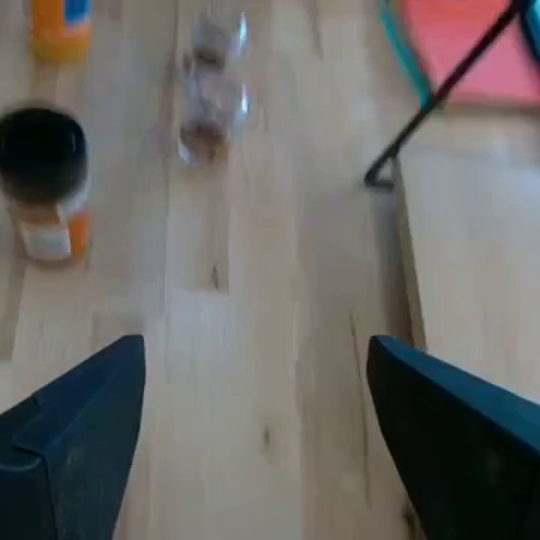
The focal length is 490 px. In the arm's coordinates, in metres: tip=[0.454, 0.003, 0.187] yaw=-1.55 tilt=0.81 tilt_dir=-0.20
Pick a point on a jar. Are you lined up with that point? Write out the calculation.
Jar: at (35, 140)
Going straight down, the gripper lands at: (156, 439)
Gap right in the picture ≈ -0.074 m
Gap up in the picture ≈ 0.118 m
Picture right, in the arm's axes = (cos(yaw), sin(yaw)) = (cos(-1.55), sin(-1.55)) = (0.021, -1.000)
Picture up, in the arm's axes = (-sin(yaw), cos(yaw)) = (1.000, 0.021)
Move = gap right · picture right + gap up · picture up = -0.074 · (0.021, -1.000) + 0.118 · (1.000, 0.021) = (0.116, 0.076) m
Goal = tip + move = (0.454, 0.003) + (0.116, 0.076) = (0.570, 0.079) m
Length of the move = √(0.116² + 0.076²) = 0.139 m
Lined up (within 0.02 m)? 0.139 ≥ 0.02, so no
